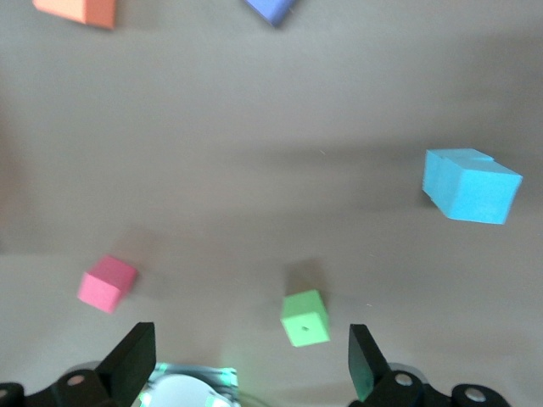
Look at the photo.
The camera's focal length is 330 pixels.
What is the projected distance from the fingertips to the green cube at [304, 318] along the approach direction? about 0.339 metres
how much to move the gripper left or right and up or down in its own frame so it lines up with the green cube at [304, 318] right: 0.057 metres, down: 0.142 metres
